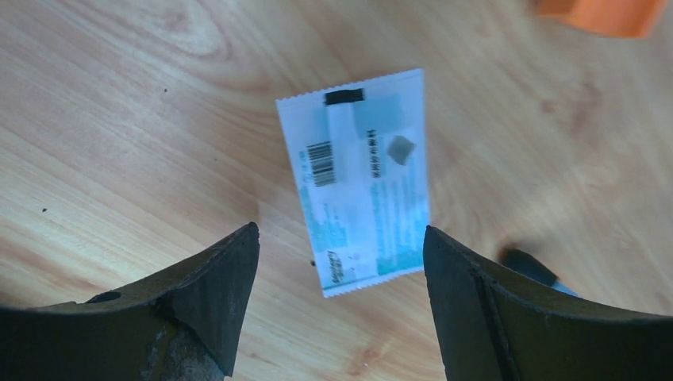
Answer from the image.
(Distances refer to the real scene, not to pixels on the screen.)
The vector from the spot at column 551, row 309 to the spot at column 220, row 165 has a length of 12.4 cm.
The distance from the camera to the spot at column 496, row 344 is 8.0 cm.
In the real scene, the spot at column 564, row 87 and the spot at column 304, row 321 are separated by 17.3 cm, point to point.
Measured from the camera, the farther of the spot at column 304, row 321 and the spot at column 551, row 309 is the spot at column 304, row 321.
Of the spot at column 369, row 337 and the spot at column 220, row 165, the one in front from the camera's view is the spot at column 220, row 165.
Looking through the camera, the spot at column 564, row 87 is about 15.3 cm away.
